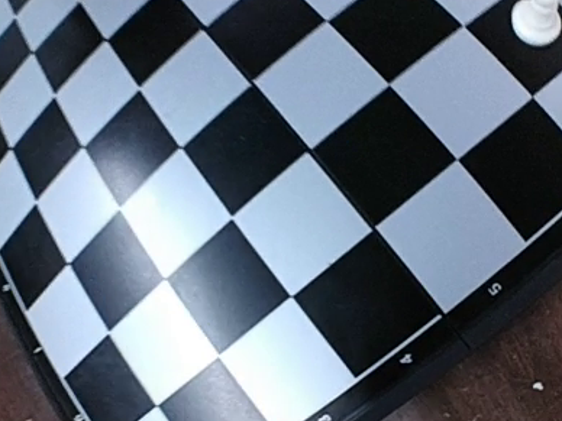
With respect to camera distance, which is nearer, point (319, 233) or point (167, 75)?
point (319, 233)

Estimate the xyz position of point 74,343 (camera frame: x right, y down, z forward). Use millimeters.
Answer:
(-79, 48, 170)

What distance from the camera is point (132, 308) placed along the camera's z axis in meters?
0.163

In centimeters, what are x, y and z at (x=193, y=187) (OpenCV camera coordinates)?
(-2.9, -0.8, 16.1)

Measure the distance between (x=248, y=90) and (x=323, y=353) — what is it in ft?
0.287

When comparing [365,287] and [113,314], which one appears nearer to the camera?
[365,287]

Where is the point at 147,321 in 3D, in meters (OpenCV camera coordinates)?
(-0.046, 0.037, 0.161)

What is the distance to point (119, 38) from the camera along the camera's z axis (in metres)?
0.181

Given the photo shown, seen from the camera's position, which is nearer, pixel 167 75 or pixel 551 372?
pixel 551 372

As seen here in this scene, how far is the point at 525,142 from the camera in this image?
131mm

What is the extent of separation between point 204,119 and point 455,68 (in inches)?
3.25

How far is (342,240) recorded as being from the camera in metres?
0.144

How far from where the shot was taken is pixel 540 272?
126 millimetres

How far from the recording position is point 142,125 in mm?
171

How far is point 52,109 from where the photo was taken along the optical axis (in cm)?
18.7

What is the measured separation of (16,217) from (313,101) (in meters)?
0.130

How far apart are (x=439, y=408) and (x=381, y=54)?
0.115 meters

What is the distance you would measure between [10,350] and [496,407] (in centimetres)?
20.8

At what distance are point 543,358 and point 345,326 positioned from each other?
0.216 feet

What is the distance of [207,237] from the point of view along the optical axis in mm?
158

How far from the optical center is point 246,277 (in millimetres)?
152
